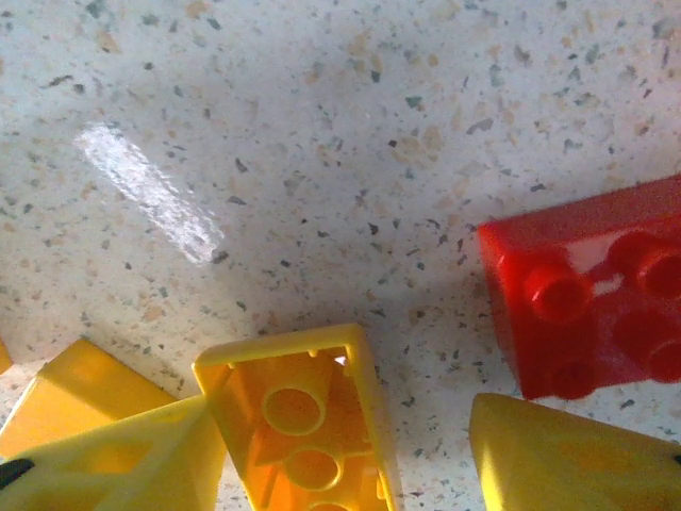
I need the red lego located at x=585, y=298 at the upside-down yellow lego located at x=303, y=426. Do I move it left or right in the picture?
[A] right
[B] left
-> B
The red lego located at x=585, y=298 stays where it is. Does the upside-down yellow lego located at x=303, y=426 need to move up or down in the image to get there?
[A] up
[B] down
-> A
